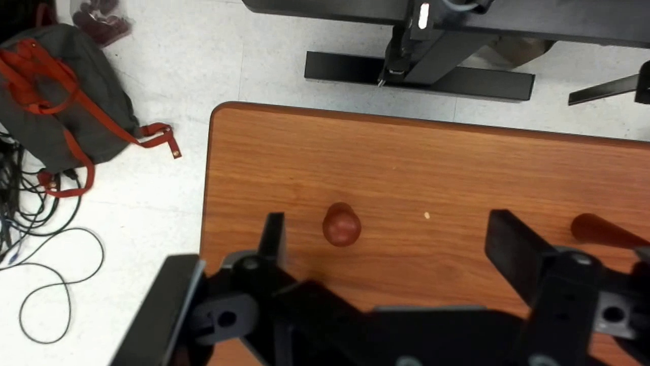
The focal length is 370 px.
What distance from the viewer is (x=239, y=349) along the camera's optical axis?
13.64 inches

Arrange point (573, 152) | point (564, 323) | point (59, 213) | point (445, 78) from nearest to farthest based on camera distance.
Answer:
1. point (564, 323)
2. point (573, 152)
3. point (445, 78)
4. point (59, 213)

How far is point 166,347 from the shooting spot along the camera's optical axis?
81 millimetres

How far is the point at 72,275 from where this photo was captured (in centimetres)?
117.2

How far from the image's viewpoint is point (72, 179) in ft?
3.69

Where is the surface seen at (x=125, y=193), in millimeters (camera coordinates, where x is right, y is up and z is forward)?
(-601, -31, 1123)

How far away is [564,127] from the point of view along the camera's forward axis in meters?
1.01

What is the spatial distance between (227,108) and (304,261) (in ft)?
0.49

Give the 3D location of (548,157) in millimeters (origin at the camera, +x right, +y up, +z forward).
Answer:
(184, 22, 307)

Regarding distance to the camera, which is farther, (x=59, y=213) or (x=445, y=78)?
(x=59, y=213)

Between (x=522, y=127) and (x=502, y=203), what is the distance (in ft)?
2.69

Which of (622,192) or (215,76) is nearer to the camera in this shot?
(622,192)

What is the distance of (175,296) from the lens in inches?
3.82

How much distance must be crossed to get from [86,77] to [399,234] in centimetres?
101.6

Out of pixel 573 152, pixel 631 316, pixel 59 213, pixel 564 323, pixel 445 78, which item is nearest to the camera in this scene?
pixel 564 323

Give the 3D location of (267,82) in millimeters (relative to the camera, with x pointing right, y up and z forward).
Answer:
(-161, 284, 1043)

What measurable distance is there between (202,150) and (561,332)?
3.577 feet

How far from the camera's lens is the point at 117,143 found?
1.06 meters

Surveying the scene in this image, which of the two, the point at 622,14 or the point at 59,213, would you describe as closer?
the point at 622,14

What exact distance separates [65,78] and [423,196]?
0.99 m

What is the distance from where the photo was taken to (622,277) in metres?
0.12

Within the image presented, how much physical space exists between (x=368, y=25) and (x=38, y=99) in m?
0.84

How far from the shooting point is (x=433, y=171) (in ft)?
1.03
